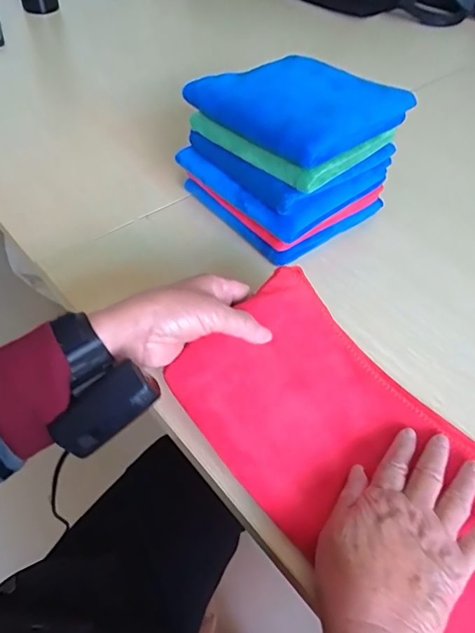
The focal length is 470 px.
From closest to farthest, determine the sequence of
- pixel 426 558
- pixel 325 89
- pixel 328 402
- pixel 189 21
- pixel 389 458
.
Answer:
pixel 426 558, pixel 389 458, pixel 328 402, pixel 325 89, pixel 189 21

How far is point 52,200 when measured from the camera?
5.415 feet

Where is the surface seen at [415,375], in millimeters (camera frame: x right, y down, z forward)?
(165, 55, 437)

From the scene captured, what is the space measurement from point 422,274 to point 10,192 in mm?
1443

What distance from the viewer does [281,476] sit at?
0.338 meters

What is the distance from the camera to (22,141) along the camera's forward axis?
1.464m

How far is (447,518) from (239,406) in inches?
6.16

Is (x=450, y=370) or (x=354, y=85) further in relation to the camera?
(x=354, y=85)

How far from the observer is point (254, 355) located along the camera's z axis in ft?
1.196

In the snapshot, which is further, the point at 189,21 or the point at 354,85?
the point at 189,21

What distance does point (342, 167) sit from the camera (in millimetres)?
470

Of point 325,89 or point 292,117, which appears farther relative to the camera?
point 325,89

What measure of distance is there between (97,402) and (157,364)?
0.063 m

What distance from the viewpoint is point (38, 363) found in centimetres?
31.8

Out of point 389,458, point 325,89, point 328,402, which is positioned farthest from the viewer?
point 325,89

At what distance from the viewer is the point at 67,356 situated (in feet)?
1.010

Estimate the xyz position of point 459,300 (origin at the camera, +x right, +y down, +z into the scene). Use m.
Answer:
(0.248, -0.018, 0.528)

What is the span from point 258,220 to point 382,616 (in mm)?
351

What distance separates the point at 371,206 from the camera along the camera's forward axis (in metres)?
0.566

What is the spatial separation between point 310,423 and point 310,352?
5.8 centimetres

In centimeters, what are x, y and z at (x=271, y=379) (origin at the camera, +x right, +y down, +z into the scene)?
(2.6, 4.9, 36.5)

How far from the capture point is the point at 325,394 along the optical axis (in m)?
0.378

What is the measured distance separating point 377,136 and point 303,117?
0.098m
